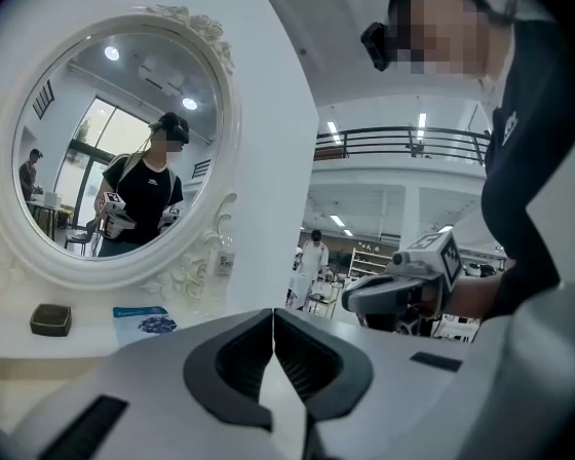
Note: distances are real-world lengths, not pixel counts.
How long would a straight line from pixel (299, 91) to pixel (384, 309) be? Tell me briefly.
Answer: The 3D distance between pixel (299, 91) and pixel (384, 309) comes to 42.3 in.
How long would a straight line from pixel (273, 218) to pixel (315, 236) be? Tell me briefly.
Answer: The 3D distance between pixel (273, 218) and pixel (315, 236) comes to 75.9 in.
How long would a straight line from pixel (292, 290) to pixel (205, 290) be? Tell me briefly.
Answer: The 3D distance between pixel (292, 290) and pixel (205, 290) comes to 73.9 in.
Say whether pixel (273, 218) sits closer to the lens than pixel (301, 282) does. Reply YES or NO.
Answer: YES
